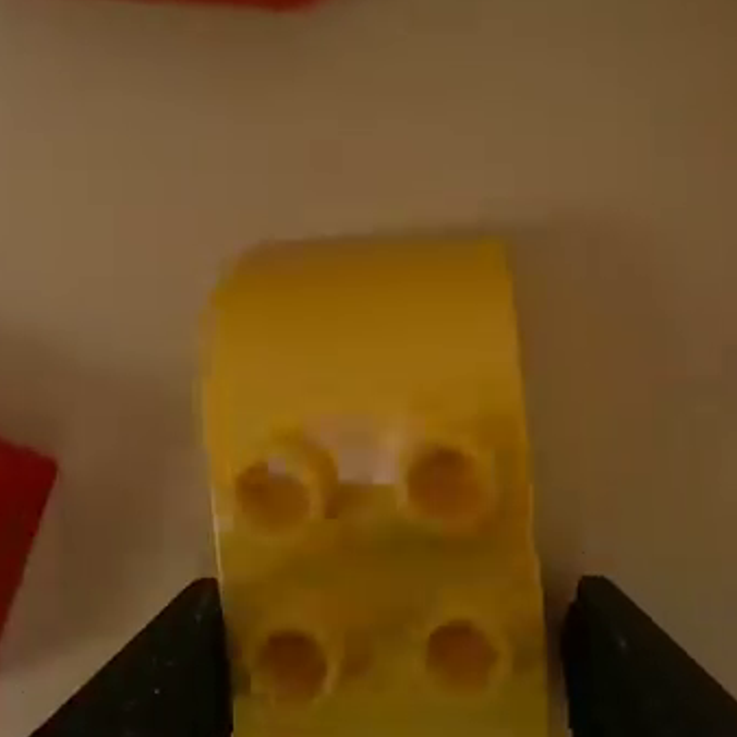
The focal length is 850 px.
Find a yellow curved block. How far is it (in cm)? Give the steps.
Location: (365, 428)
Endpoints: (216, 536), (531, 509)
Apparent span = sqrt((531 - 216)^2 + (536 - 509)^2) = 316 px
Real span ≈ 3.2 cm
Distance from the camera = focal length * real span / apparent span = 850 * 3.2 / 316 = 8.6 cm
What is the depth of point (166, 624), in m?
0.079
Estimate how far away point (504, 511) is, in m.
0.084
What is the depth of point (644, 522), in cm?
9.9
